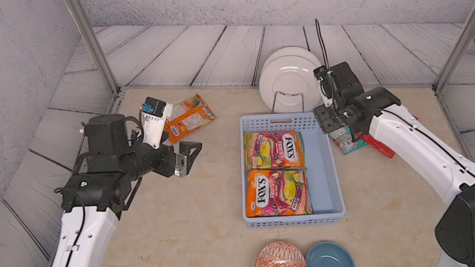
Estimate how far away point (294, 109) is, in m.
1.036
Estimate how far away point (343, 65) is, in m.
0.673
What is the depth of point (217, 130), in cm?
112.5
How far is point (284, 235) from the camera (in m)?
0.892
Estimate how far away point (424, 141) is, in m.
0.538
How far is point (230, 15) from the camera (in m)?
1.052
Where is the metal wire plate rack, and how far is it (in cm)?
(278, 93), 104.3 cm
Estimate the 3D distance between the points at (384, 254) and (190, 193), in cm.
53.8
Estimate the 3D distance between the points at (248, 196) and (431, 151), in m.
0.508
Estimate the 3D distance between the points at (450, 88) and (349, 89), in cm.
75.0
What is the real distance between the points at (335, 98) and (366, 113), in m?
0.100
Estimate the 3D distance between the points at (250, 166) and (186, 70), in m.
0.450
